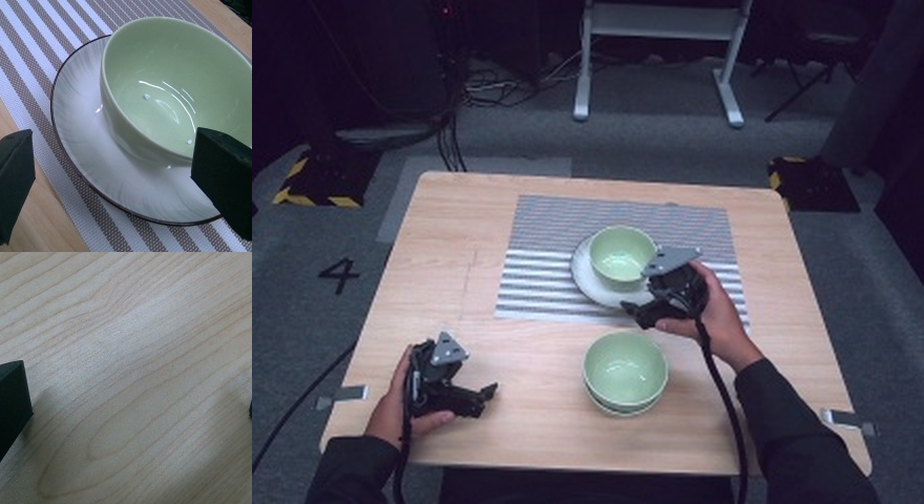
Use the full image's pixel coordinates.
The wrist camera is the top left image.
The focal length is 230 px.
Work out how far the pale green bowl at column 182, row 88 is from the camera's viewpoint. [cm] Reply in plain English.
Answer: Along the camera's viewing axis, the pale green bowl at column 182, row 88 is 22.4cm out.
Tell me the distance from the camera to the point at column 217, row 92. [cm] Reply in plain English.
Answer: From the viewpoint of this photo, the point at column 217, row 92 is 20.7cm away.
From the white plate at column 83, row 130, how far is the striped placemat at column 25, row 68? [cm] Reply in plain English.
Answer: The actual distance between the white plate at column 83, row 130 and the striped placemat at column 25, row 68 is close to 8.8cm.
